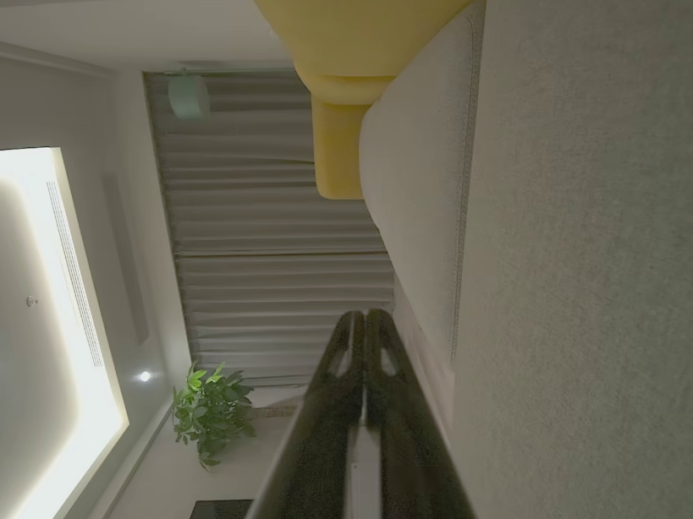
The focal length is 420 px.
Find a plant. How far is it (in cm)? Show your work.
Pixel: (211, 408)
Endpoints: (210, 373), (215, 465)
Apparent span = √((215 − 210)² + (465 − 373)²) = 92 px
True span ≈ 75.4 cm
Distance from the camera = focal length × true span ÷ apparent span = 420 × 75.4 ÷ 92 = 344.2 cm
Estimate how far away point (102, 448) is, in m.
3.218
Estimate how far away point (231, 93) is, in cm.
351.4
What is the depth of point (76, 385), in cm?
318.9
